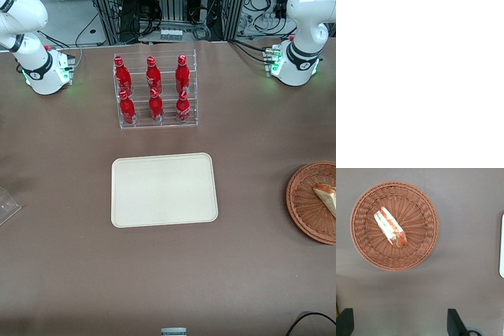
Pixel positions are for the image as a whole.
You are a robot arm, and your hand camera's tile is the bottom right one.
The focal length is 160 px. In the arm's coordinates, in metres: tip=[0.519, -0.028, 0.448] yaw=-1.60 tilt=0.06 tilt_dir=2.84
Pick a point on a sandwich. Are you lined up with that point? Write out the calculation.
Sandwich: pixel (390, 227)
Where the gripper would land: (411, 248)
Gap right in the image ≈ -0.060 m
Gap up in the image ≈ 0.078 m
Image right, in the arm's axes = (cos(yaw), sin(yaw)) = (cos(-1.60), sin(-1.60)) = (-0.029, -1.000)
Image up, in the arm's axes = (-sin(yaw), cos(yaw)) = (1.000, -0.029)
Move = gap right × image right + gap up × image up = -0.060 × (-0.029, -1.000) + 0.078 × (1.000, -0.029) = (0.080, 0.058) m
Goal = tip + move = (0.519, -0.028) + (0.080, 0.058) = (0.599, 0.030) m
Distance to move = √(0.080² + 0.058²) = 0.099 m
Lined up (within 0.02 m)? 0.099 ≥ 0.02, so no
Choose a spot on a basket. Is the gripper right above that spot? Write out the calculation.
Basket: pixel (422, 247)
Where the gripper would land: (411, 248)
Gap right in the image ≈ 0.042 m
Gap up in the image ≈ 0.005 m
Image right, in the arm's axes = (cos(yaw), sin(yaw)) = (cos(-1.60), sin(-1.60)) = (-0.029, -1.000)
Image up, in the arm's axes = (-sin(yaw), cos(yaw)) = (1.000, -0.029)
Move = gap right × image right + gap up × image up = 0.042 × (-0.029, -1.000) + 0.005 × (1.000, -0.029) = (0.004, -0.042) m
Goal = tip + move = (0.519, -0.028) + (0.004, -0.042) = (0.523, -0.070) m
Distance to move = √(0.004² + (-0.042)²) = 0.042 m
Lined up (within 0.02 m)? 0.042 ≥ 0.02, so no
